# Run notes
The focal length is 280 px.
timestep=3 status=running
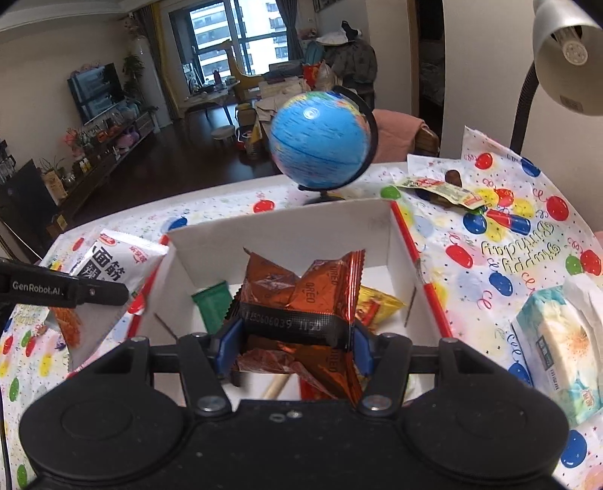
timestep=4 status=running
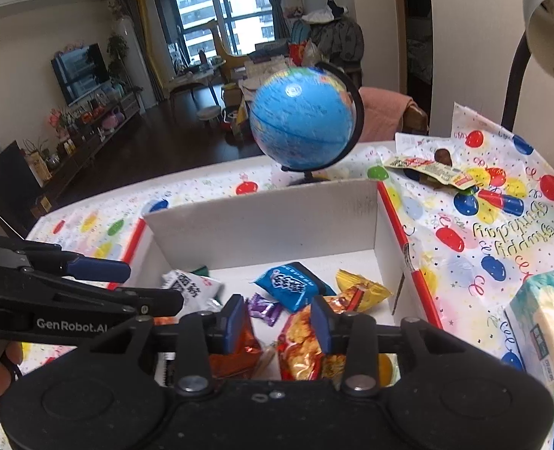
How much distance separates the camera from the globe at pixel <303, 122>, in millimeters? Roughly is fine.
~308 millimetres
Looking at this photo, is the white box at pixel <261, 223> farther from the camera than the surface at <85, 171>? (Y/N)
N
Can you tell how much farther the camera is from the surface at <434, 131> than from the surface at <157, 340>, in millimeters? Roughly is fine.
~905 millimetres
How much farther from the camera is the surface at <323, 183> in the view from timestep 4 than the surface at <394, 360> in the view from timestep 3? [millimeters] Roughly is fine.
219 millimetres
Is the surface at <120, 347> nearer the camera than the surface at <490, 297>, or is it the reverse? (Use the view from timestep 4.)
the surface at <120, 347>
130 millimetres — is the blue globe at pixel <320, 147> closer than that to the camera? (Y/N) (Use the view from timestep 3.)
N
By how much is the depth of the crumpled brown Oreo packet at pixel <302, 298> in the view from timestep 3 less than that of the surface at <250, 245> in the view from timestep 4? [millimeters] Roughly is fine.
218 millimetres
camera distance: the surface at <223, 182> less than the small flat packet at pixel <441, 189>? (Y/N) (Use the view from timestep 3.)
N
